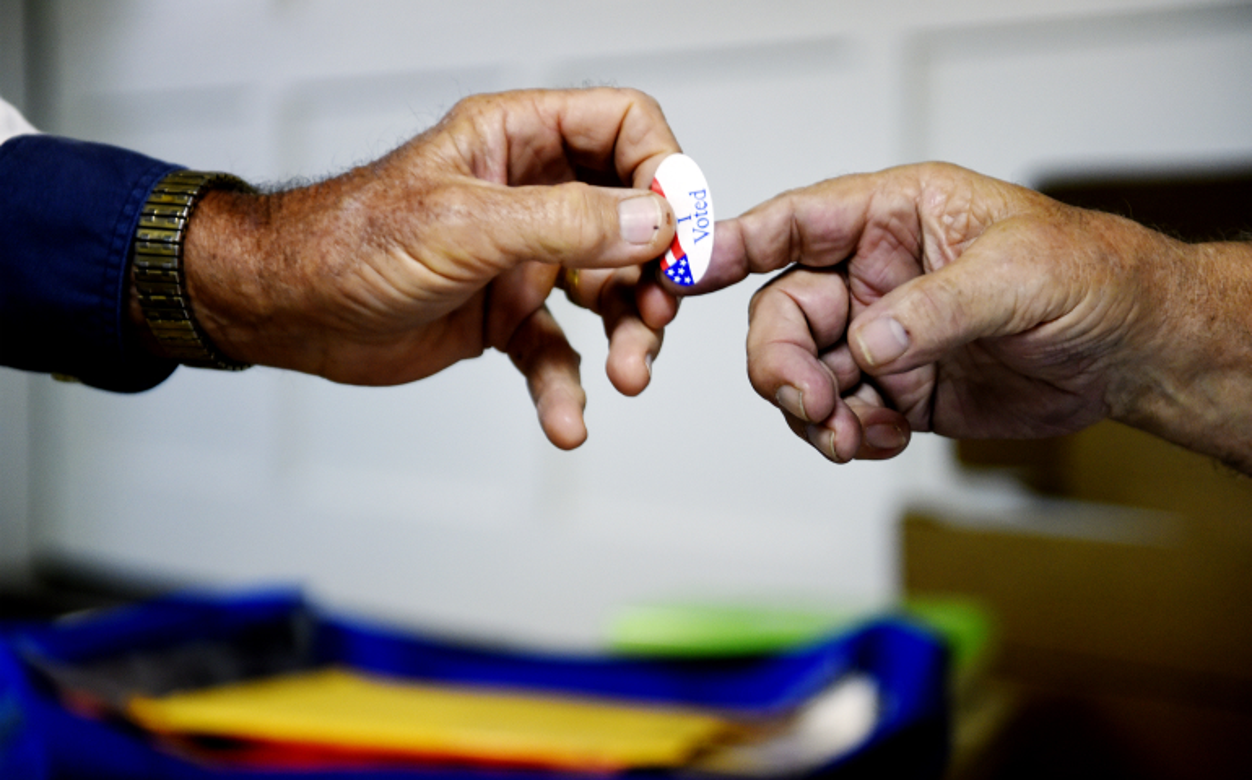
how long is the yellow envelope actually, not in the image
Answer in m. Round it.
0.30 m
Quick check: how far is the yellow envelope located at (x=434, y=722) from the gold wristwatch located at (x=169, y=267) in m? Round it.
0.30 m
